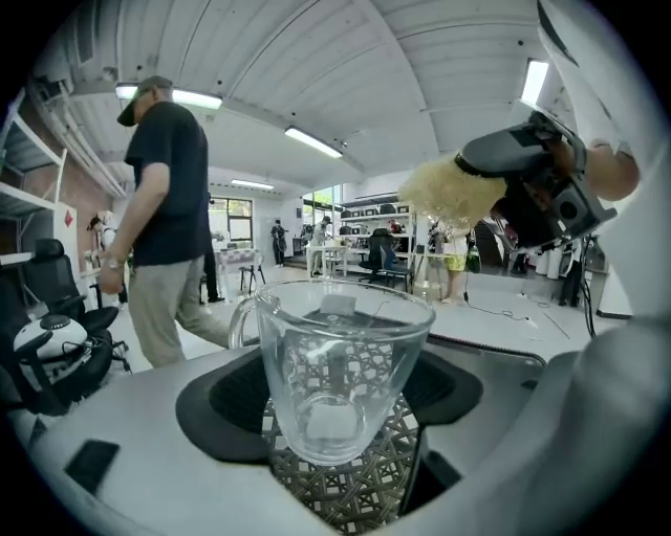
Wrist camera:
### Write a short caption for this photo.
Clear glass cup in a busy workshop

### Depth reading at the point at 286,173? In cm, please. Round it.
382

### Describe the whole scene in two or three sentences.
A clear glass cup with a handle sits in the foreground on a patterned surface, while a dark gripper-like device on the right holds a pale yellow, fluffy or spongy object. Behind them is a bright, white-walled workshop with shelves, tables, office chairs and several people. A man in a dark T-shirt, light trousers and a cap walks past on the left.

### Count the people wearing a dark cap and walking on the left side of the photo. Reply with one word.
One

